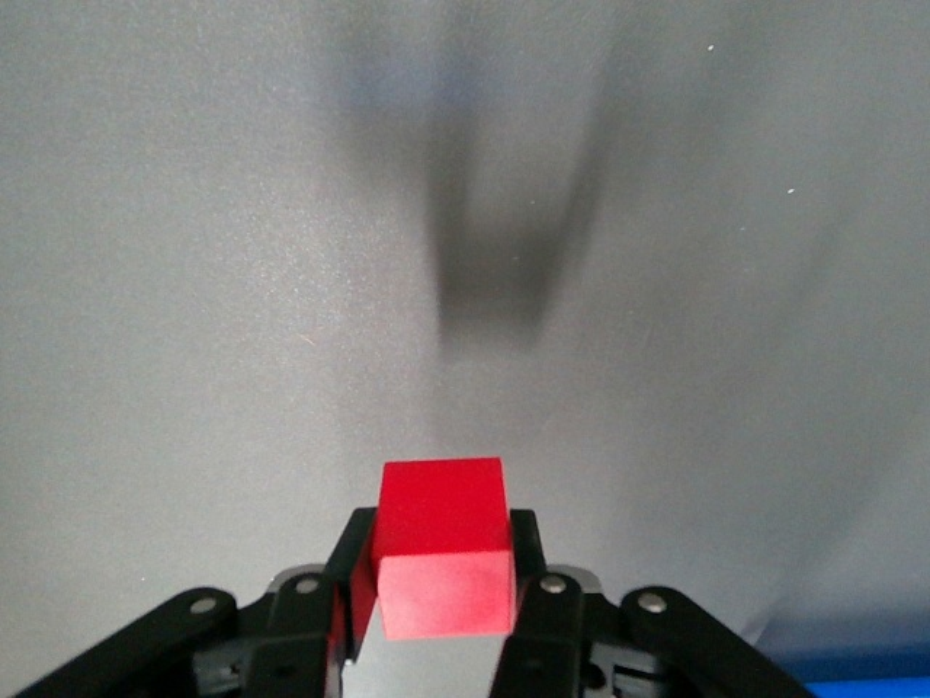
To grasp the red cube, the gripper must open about 3.3 centimeters.
